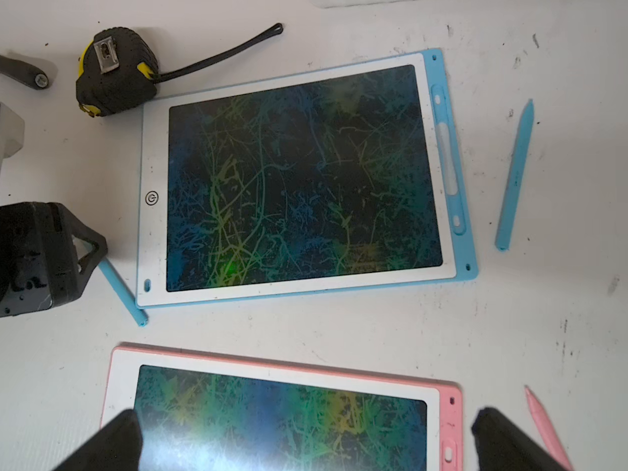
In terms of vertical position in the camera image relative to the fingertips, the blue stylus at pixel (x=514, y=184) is further up.
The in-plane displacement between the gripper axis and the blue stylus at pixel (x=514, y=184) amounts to 17 cm right and 1 cm up.
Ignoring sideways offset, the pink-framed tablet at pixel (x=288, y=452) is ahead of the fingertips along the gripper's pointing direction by 10 cm.
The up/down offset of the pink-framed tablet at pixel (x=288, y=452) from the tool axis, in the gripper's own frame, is 15 cm down.
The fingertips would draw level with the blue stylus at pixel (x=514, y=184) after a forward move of 19 cm.
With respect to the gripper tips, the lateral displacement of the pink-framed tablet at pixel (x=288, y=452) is 1 cm left.
